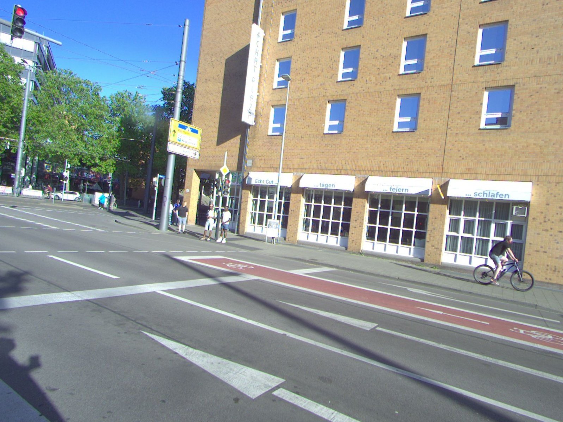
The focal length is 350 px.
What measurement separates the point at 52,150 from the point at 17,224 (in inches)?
1789

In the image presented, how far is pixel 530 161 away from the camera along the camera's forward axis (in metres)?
13.7

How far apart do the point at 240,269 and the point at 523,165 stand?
12.3m

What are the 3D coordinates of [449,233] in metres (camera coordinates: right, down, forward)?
(7.65, 0.97, 15.43)

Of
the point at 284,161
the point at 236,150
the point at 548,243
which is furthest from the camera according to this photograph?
the point at 236,150

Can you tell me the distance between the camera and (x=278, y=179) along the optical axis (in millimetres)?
20333

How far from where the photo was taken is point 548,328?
6.99 meters

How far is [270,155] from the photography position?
21.2 meters

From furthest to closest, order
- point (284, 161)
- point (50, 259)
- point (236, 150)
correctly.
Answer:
point (236, 150), point (284, 161), point (50, 259)

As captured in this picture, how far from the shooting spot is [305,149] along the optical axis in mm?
19799

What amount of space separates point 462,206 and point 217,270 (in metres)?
11.5

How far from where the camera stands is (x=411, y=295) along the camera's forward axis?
9.12 metres

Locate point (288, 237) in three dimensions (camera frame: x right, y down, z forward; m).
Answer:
(0.39, 1.45, 20.02)

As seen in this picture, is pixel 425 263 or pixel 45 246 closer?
pixel 45 246

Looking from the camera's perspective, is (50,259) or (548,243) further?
(548,243)

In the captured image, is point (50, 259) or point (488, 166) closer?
point (50, 259)

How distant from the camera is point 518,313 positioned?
8.35 metres

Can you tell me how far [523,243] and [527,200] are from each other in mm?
1825

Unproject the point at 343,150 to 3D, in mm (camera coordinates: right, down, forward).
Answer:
(3333, -3102, 18458)

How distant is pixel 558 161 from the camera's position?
1319 centimetres

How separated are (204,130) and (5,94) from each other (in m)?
41.3

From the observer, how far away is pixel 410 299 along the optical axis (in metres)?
8.52

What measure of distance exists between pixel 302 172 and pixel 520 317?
13532 mm
